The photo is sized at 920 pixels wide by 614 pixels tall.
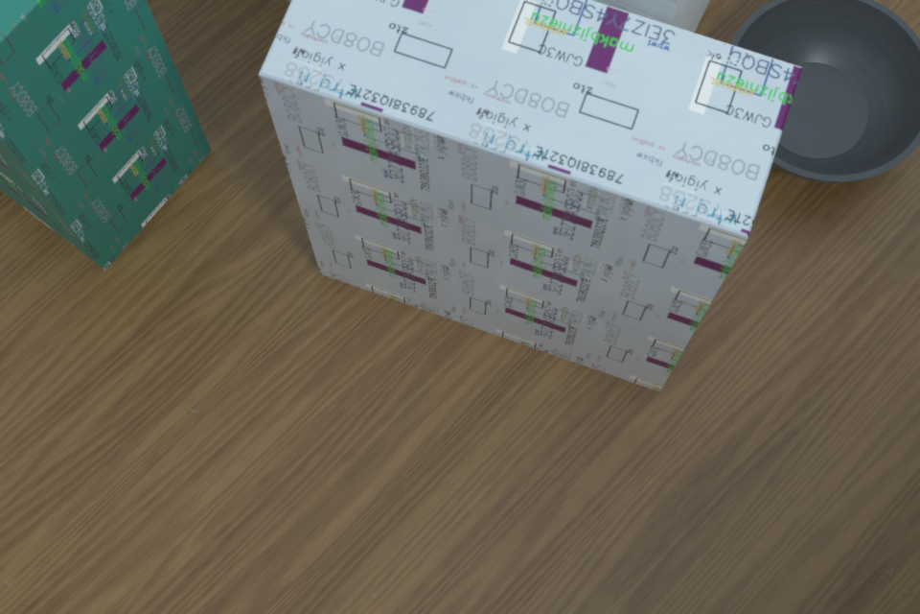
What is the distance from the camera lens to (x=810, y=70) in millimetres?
643

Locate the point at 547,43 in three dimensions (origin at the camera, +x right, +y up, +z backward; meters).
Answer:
(0.028, 0.083, -0.432)

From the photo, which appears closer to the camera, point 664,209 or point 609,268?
point 664,209

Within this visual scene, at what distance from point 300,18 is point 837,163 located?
0.295 m

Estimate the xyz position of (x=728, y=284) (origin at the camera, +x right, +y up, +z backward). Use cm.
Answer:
(12.1, 1.0, -61.6)

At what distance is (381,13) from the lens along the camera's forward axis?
0.435 m

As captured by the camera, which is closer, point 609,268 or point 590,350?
point 609,268

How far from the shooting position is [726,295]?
2.016 feet

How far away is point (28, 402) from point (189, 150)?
13.2 centimetres

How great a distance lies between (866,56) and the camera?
637 mm

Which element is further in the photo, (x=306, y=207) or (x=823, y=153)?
(x=823, y=153)

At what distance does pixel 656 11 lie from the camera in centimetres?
51.3

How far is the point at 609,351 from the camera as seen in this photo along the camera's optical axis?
1.876 feet

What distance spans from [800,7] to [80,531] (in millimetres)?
398

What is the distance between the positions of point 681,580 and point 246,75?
30.6cm

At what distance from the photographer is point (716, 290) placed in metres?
0.463

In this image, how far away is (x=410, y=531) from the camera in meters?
0.584
